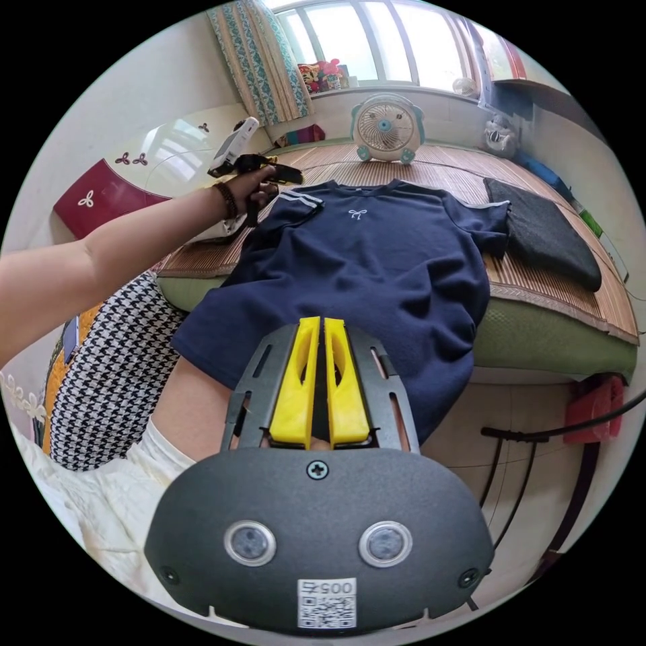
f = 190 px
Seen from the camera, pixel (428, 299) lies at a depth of 237mm.
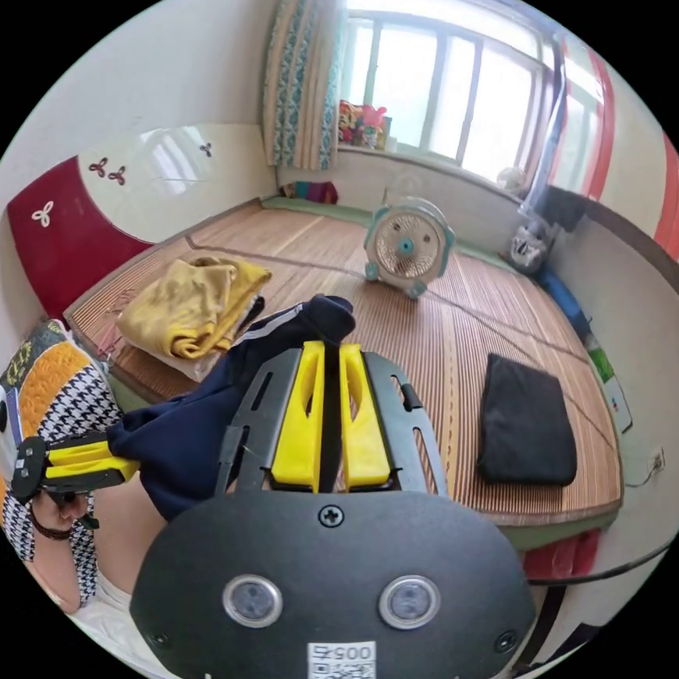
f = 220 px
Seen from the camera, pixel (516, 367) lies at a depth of 527mm.
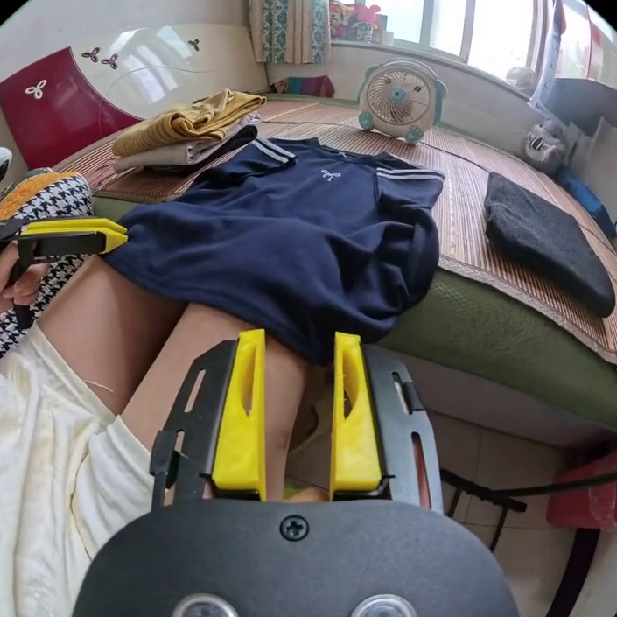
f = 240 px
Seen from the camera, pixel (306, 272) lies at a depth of 255mm.
